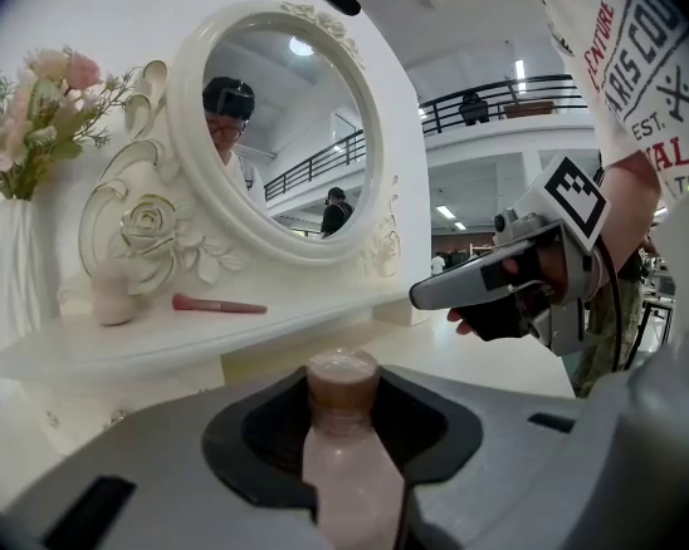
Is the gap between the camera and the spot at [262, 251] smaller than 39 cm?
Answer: yes
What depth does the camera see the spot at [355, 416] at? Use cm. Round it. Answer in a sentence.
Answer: From where the picture was taken, the spot at [355, 416] is about 8 cm away.
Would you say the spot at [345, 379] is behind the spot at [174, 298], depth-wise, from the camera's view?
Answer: no
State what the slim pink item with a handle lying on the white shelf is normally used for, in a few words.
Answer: Applying makeup
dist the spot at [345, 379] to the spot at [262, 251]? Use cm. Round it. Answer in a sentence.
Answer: The vector from the spot at [345, 379] to the spot at [262, 251] has a length of 24 cm.
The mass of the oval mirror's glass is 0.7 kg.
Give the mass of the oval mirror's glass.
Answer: 0.7 kg
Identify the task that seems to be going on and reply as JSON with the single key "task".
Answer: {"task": "handling a cosmetic bottle at a dressing table with a hand-held gripper"}
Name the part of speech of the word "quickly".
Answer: Adverb
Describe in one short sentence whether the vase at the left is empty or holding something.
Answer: The vase is holding flowers.
